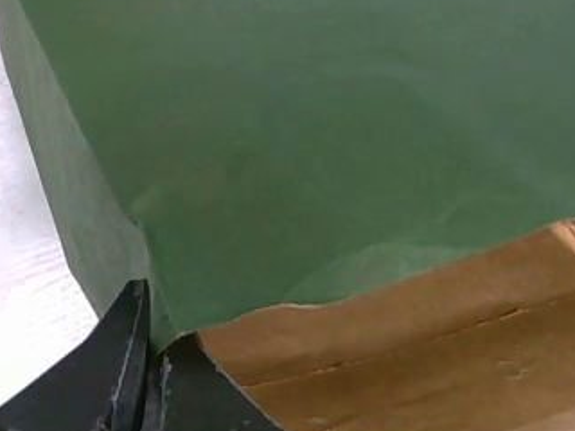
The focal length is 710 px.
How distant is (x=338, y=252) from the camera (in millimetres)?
127

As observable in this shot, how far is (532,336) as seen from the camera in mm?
278

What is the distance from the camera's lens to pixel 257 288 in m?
0.12

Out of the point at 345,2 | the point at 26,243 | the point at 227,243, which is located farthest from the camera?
the point at 26,243

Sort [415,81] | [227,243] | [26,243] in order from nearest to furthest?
[227,243], [415,81], [26,243]

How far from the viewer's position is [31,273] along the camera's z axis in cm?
37.1

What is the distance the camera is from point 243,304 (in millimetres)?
116

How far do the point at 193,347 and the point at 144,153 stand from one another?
0.180ft

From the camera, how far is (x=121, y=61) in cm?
18.3

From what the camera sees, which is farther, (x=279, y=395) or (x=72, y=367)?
(x=279, y=395)

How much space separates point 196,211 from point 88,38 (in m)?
0.09

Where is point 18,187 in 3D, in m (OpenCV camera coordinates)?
(-0.144, -0.015, 0.363)

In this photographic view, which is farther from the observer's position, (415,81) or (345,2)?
(345,2)

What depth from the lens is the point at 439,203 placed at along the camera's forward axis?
14.6 cm

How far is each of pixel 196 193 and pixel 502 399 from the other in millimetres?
166

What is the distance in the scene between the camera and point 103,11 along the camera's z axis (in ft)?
0.68

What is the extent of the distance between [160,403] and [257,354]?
167 mm

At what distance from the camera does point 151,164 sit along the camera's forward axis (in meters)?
0.14

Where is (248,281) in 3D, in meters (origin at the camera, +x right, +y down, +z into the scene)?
(-0.007, 0.011, 0.118)

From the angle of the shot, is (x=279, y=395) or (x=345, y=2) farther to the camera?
(x=279, y=395)

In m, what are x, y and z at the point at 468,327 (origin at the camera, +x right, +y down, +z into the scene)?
(0.067, 0.042, 0.278)

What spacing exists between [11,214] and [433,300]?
222mm
